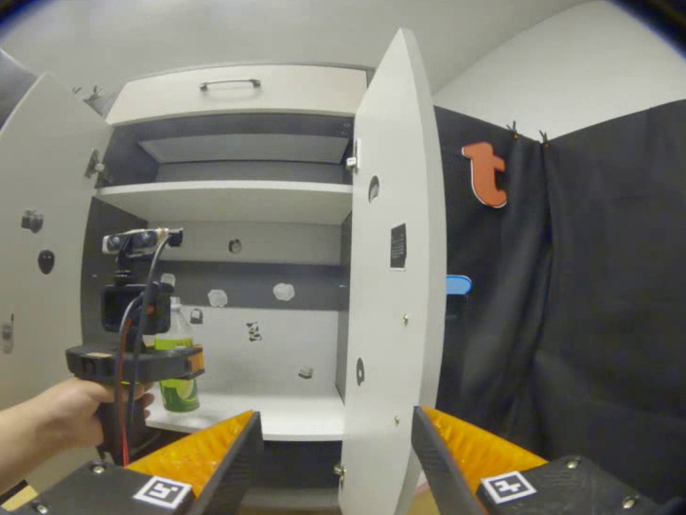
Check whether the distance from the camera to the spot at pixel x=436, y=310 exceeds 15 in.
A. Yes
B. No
B. No
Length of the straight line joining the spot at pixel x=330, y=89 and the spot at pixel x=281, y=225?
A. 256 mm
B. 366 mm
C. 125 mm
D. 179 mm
B. 366 mm
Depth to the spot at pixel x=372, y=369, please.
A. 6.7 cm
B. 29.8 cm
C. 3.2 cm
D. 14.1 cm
B. 29.8 cm
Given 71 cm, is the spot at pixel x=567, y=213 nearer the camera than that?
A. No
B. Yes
A. No
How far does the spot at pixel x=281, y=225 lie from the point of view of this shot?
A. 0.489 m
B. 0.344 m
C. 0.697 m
C. 0.697 m
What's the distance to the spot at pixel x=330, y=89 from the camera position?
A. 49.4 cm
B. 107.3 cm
A. 49.4 cm
